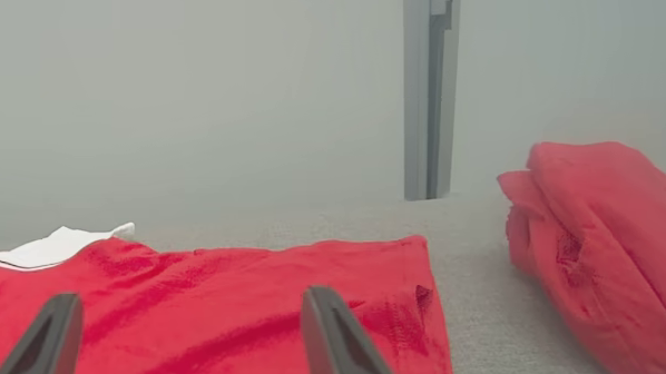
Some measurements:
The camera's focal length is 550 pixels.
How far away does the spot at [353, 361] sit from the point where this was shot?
93mm

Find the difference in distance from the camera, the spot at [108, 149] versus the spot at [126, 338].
460mm

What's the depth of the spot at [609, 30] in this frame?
805mm

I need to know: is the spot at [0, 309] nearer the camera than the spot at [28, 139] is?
yes

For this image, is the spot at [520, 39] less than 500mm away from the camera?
no

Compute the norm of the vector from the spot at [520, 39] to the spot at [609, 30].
103mm

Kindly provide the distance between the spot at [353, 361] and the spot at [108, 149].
767mm

